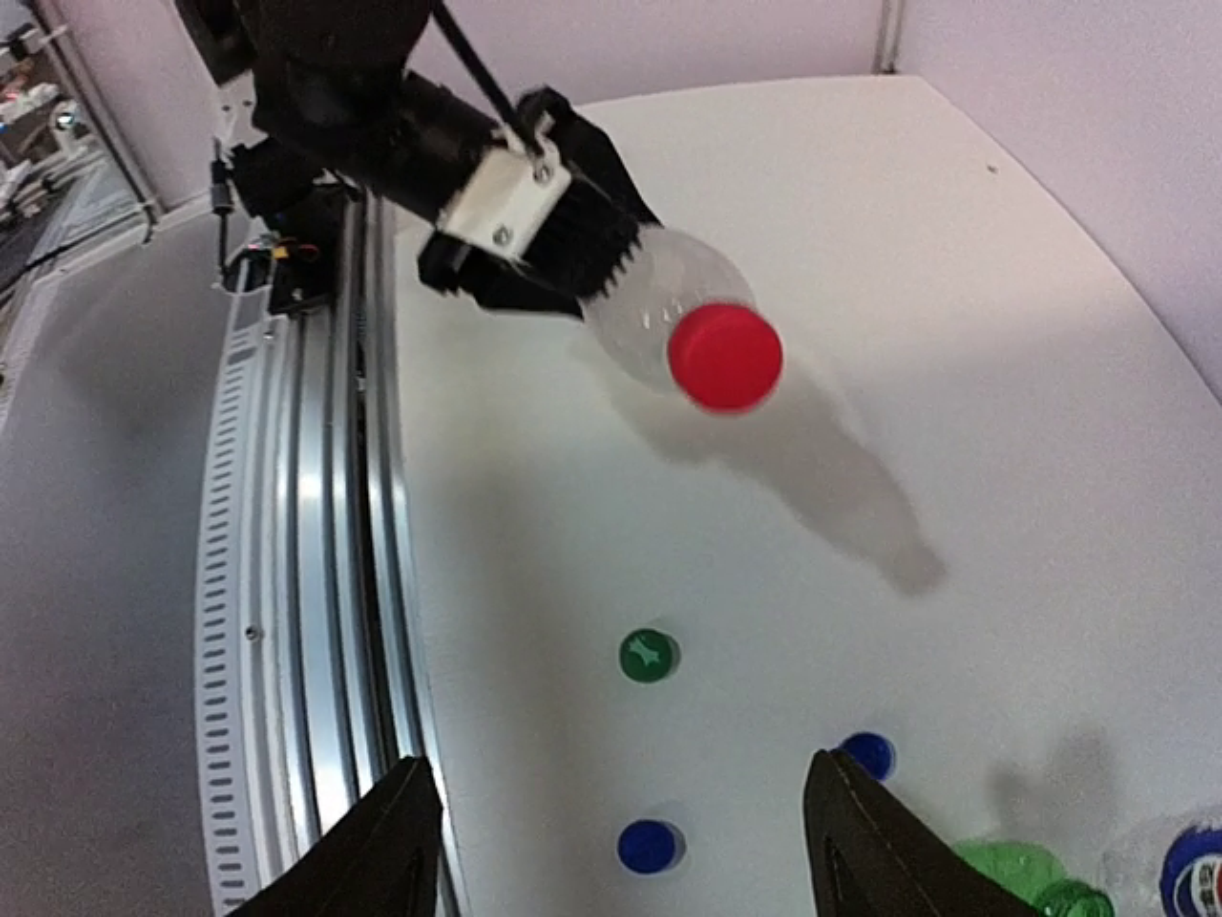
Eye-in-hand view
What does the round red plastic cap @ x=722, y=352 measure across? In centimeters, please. Close to 3.0 centimeters.
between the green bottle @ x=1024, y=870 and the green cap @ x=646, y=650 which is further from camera The green cap, it's more distant.
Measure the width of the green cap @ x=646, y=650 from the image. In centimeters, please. I'd estimate 3.2 centimeters.
